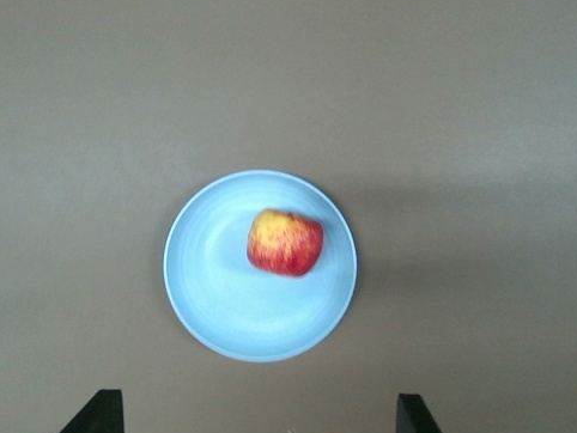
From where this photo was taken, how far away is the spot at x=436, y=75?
49.7 cm.
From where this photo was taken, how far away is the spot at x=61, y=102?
48.7 cm.
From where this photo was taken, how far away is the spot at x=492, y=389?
51.8 cm.
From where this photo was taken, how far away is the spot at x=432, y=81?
49.7 cm.
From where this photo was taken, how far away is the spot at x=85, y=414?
12.7 cm.
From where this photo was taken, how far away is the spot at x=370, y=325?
50.9 cm.
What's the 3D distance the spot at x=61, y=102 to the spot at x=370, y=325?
40.6 cm.
